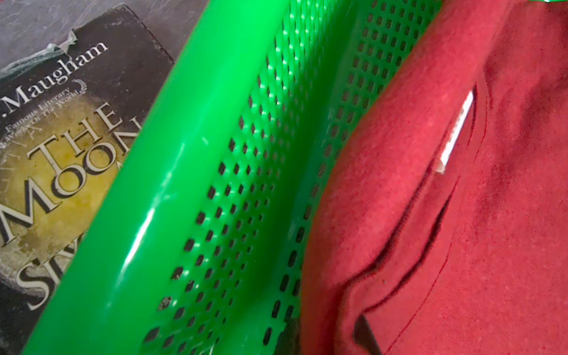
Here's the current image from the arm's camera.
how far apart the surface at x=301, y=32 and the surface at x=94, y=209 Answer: 0.141 metres
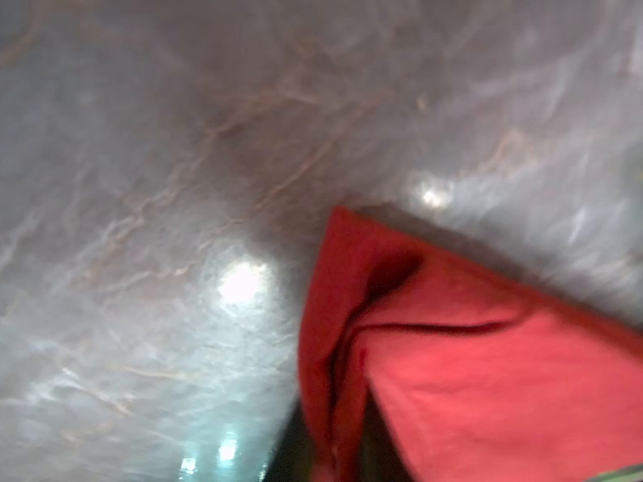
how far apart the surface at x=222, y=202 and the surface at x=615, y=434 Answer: 0.209 metres
